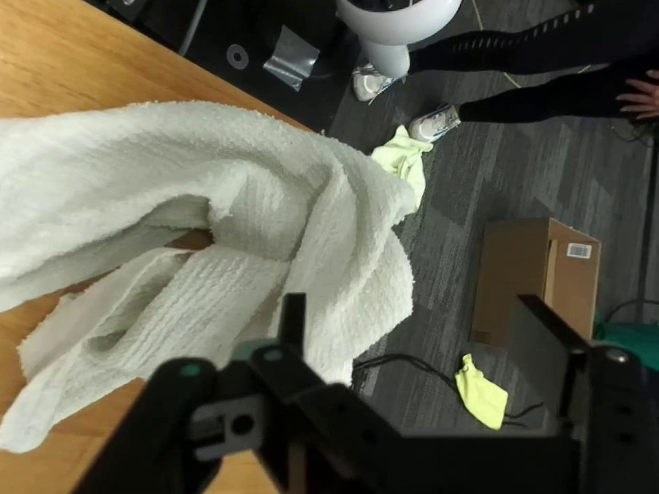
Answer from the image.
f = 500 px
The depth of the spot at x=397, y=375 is 157 centimetres.
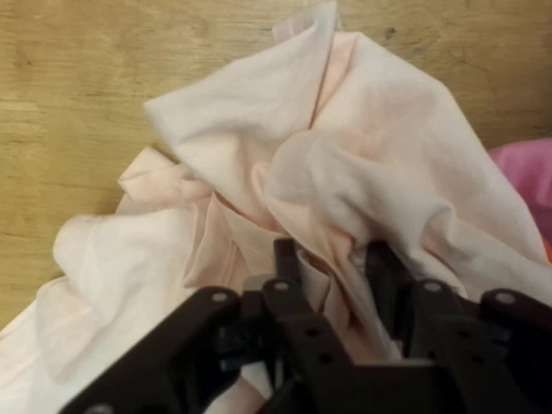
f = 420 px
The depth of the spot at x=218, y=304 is 11 centimetres.
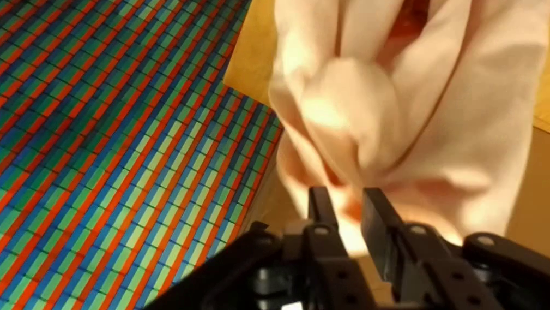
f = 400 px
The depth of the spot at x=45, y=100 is 80 centimetres.
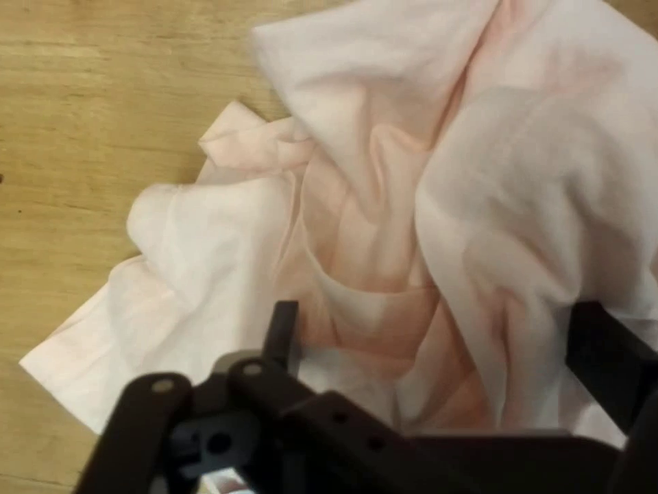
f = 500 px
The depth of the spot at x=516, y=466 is 9 centimetres.
